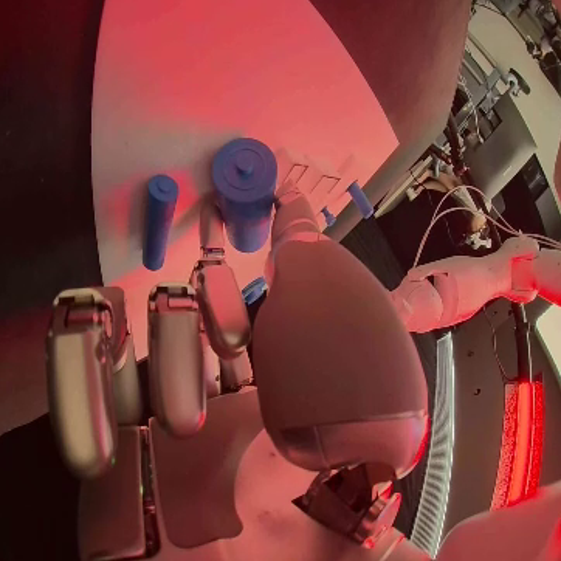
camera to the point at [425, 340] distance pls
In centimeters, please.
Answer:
249.2 centimeters
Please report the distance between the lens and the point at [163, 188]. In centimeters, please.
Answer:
7.7 centimeters
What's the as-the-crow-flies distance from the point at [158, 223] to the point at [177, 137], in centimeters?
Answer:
3.3 centimeters
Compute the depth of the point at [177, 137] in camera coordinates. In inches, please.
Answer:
2.8 inches
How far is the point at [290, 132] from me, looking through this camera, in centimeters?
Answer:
11.8 centimeters
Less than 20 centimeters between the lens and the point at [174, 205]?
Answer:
yes
